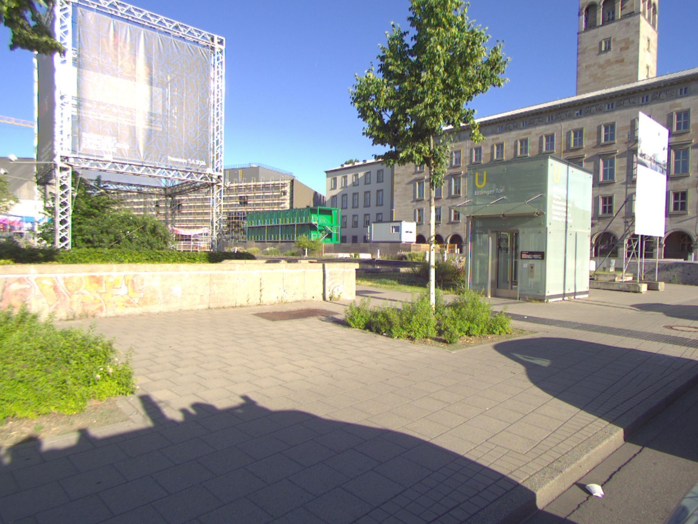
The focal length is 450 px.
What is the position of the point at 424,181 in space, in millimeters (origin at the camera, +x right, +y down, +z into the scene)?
(12339, -12683, 73208)

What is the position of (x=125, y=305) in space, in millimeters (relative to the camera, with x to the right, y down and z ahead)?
(-4159, 775, 8399)

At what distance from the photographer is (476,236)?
1504 centimetres

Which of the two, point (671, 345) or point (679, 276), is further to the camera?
point (679, 276)

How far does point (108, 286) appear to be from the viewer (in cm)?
820

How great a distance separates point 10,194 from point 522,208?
73456 millimetres

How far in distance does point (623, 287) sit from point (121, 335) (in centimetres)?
1860

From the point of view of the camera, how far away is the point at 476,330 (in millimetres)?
7549

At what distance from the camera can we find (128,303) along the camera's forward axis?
333 inches

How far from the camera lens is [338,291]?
11.8 m

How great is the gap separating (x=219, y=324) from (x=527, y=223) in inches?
393

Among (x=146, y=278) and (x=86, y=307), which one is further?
(x=146, y=278)

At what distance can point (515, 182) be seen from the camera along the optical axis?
13947mm

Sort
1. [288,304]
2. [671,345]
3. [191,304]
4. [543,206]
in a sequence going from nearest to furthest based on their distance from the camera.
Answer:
[671,345] → [191,304] → [288,304] → [543,206]

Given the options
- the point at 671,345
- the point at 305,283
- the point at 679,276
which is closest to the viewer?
the point at 671,345

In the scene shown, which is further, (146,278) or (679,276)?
(679,276)

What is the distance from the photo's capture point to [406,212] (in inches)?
3005

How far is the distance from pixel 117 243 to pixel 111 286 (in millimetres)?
7298

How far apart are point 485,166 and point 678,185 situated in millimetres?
45165

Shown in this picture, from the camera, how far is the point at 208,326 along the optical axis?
7514 millimetres

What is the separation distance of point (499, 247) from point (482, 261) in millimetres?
714

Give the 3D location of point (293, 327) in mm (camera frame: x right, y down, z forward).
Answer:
(-934, 1054, 7557)

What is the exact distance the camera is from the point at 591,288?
17.4 metres
